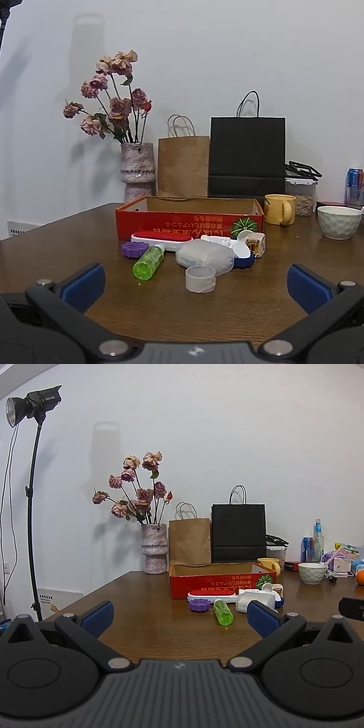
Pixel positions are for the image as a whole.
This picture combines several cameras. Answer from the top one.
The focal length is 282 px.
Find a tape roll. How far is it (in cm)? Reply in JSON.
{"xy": [200, 279], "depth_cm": 38.3}
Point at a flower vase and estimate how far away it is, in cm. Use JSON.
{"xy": [137, 173], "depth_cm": 99.0}
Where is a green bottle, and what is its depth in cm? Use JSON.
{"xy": [149, 261], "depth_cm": 43.8}
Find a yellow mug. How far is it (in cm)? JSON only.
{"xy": [279, 209], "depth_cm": 76.6}
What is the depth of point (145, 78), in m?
1.053
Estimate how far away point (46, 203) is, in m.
1.267
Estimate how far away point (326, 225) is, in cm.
63.0
